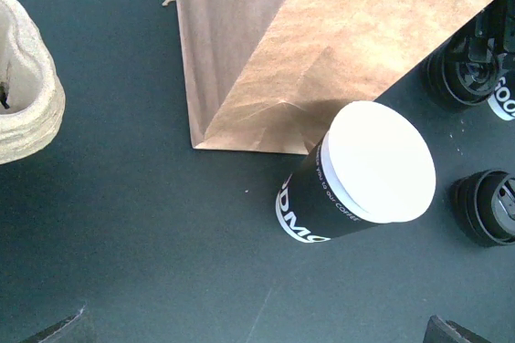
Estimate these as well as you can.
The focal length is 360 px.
Q: Someone facing the camera is told to glance toward the black paper cup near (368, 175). With 12 o'clock straight ahead, should they glance nearer 3 o'clock or 9 o'clock?
1: 3 o'clock
2: 9 o'clock
A: 2
Q: Placing a thin print of this photo face up on a lightbox and looking down, which side would the lid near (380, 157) appear on: left or right?
1: left
2: right
A: 2
Q: Counting everything to the gripper's left as seen by the camera, is the lid one of the things counted?
1: yes
2: no
A: 2
